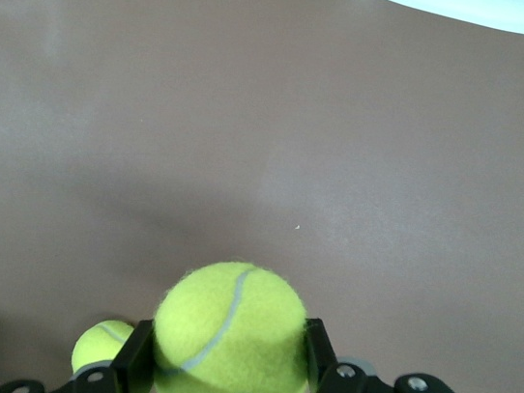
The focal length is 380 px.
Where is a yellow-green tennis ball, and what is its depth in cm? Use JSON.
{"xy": [230, 372], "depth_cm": 12.2}
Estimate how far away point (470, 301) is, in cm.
38.8
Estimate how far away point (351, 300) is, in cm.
39.7
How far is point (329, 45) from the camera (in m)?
0.406
